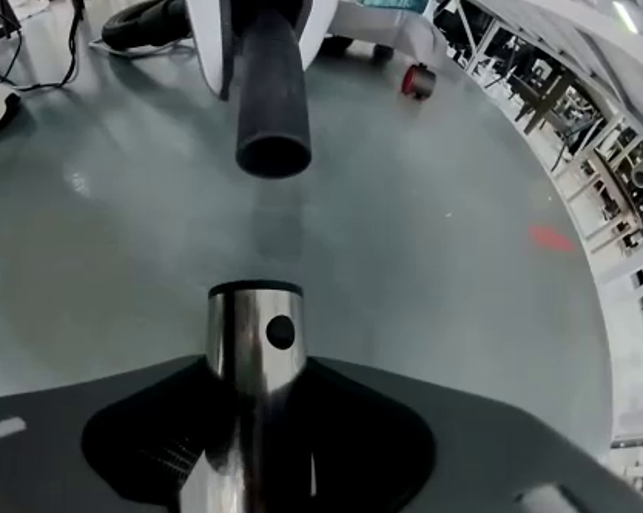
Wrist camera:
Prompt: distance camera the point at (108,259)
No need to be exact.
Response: The depth is 4 inches.

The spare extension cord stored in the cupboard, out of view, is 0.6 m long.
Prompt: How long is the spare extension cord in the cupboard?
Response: The spare extension cord is 0.6 m long.

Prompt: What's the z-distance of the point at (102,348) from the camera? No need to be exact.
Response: It's 3 inches away.

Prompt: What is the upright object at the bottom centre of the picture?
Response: A shiny metal tube with a hole

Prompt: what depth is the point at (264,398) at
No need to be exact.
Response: Close to 3 inches.

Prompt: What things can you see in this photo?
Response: Metal tube, dark tube, hose, caster wheel, cables, grey floor

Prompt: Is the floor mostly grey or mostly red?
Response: Mostly grey

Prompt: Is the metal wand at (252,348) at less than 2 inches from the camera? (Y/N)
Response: N.

